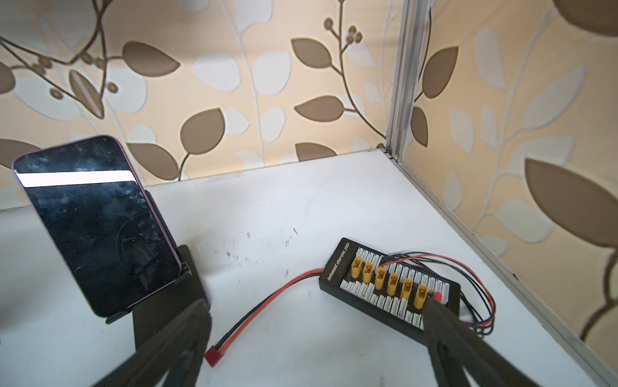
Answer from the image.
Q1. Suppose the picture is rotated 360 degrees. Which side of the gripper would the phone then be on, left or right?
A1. Left.

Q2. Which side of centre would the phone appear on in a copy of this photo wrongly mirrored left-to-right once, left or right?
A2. Right.

